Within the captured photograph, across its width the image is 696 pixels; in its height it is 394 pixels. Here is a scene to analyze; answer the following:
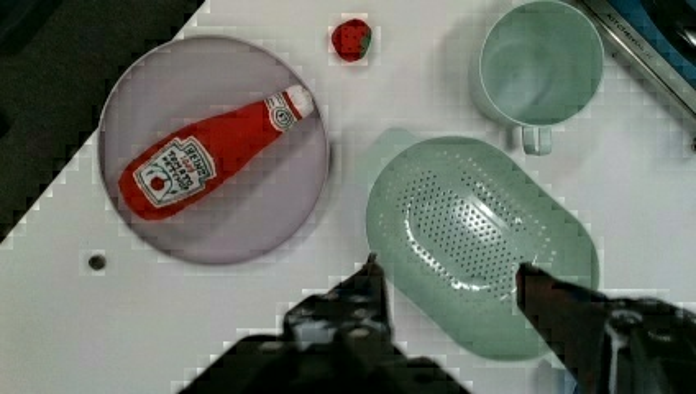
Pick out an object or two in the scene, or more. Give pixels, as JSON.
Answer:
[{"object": "round plate", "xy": [288, 222]}, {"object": "small strawberry", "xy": [352, 40]}, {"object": "strainer", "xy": [480, 242]}, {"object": "red ketchup bottle", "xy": [209, 155]}, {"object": "mint-green mug", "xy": [539, 69]}, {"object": "table", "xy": [204, 327]}]

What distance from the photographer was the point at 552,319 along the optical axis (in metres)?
0.157

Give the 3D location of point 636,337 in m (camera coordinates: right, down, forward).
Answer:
(0.063, 0.033, 0.115)

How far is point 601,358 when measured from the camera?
127mm

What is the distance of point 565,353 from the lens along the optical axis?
149 millimetres

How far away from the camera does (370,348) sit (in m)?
0.103

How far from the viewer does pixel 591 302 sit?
0.134m

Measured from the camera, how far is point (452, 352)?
1.912ft

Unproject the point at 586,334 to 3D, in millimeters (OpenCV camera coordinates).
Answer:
(62, 38, 135)

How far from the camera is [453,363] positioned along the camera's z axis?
1.911ft

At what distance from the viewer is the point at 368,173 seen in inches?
22.77
